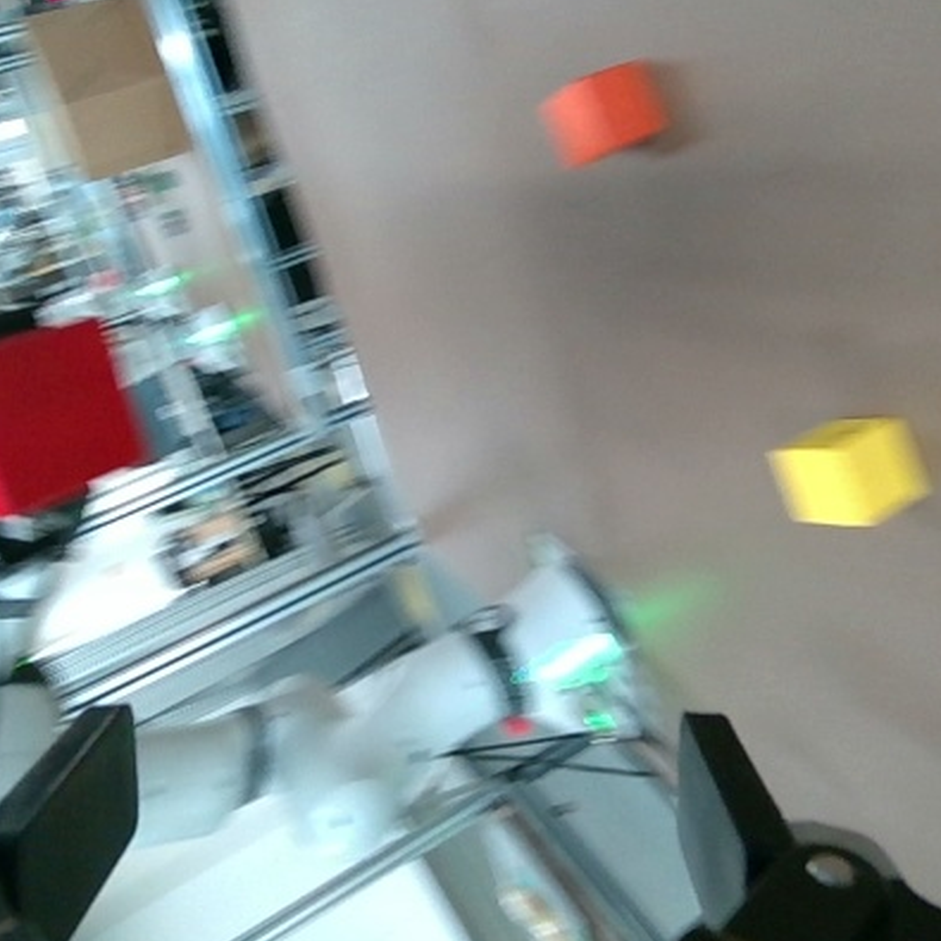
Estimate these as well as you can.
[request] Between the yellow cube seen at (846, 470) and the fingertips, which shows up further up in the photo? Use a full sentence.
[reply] In the photo, the yellow cube seen at (846, 470) appears further up.
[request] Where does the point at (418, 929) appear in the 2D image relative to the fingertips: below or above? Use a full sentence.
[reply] The point at (418, 929) appears below the fingertips in the 2D image.
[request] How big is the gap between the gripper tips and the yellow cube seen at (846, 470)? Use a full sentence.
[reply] The distance from the fingertips to the yellow cube seen at (846, 470) is 422 millimeters.
